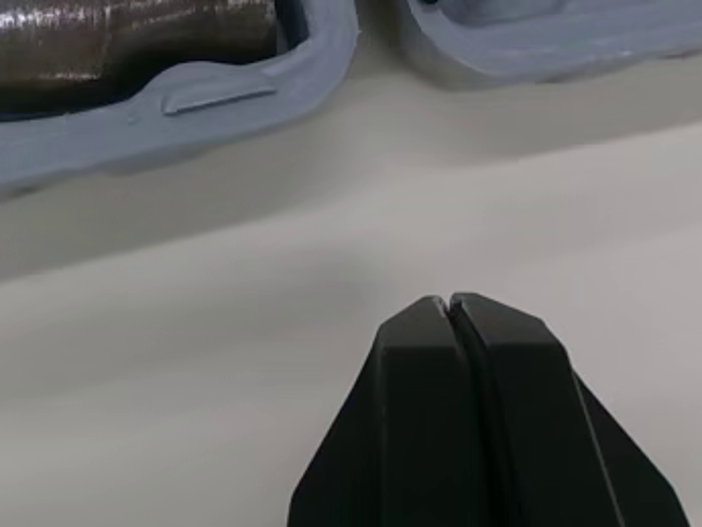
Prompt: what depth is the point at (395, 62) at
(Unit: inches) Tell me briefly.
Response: The depth is 5.4 in.

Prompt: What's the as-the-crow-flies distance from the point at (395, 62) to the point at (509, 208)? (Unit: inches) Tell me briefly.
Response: About 1.3 in, straight-line.

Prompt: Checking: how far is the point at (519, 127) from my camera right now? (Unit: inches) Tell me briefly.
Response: Estimated at 5.5 in.

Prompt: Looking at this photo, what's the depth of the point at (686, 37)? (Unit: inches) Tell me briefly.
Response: The depth is 4.8 in.

